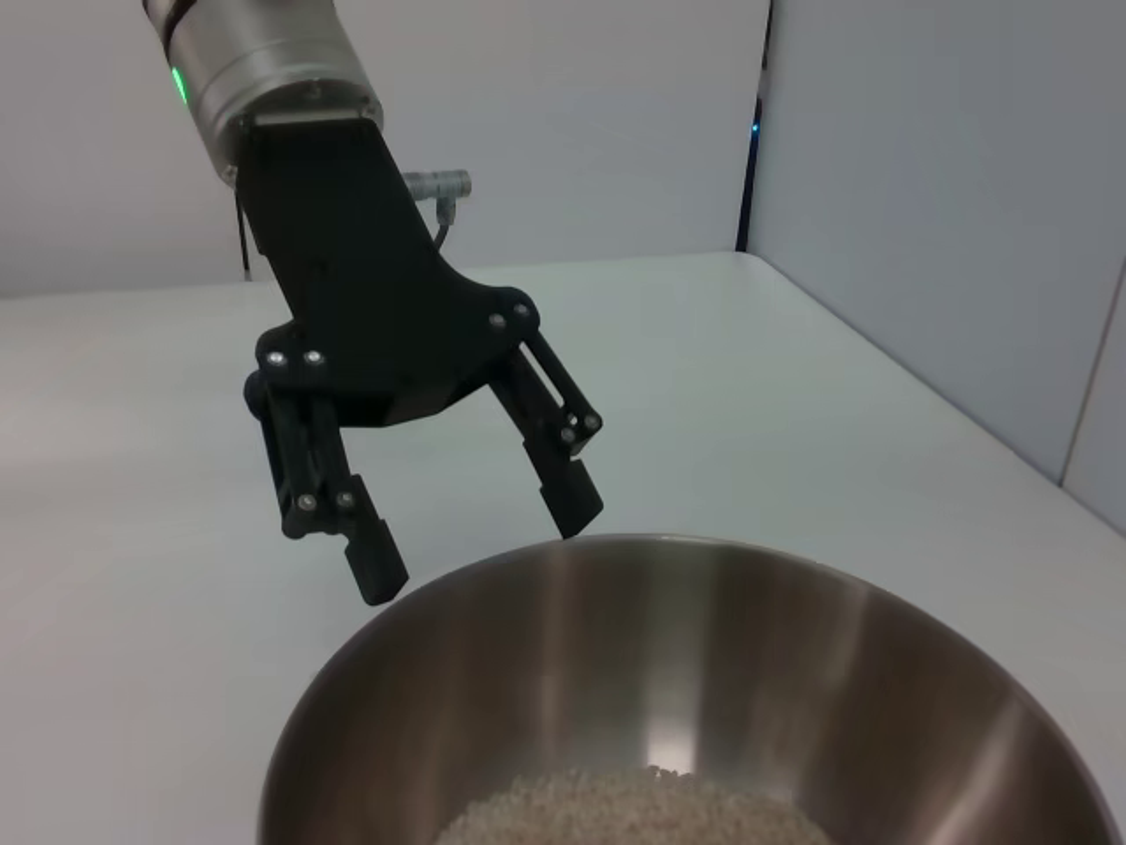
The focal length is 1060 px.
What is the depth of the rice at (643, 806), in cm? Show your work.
Real size ≈ 11.3 cm
Edges: (470, 806), (792, 806)
Size in the image = 792 − 470 = 322 px
Depth = focal length × real size ÷ size in the image = 1060 × 11.3 ÷ 322 = 37.2 cm
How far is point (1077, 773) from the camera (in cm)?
29.8
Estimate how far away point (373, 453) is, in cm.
59.6
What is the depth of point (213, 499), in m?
0.55
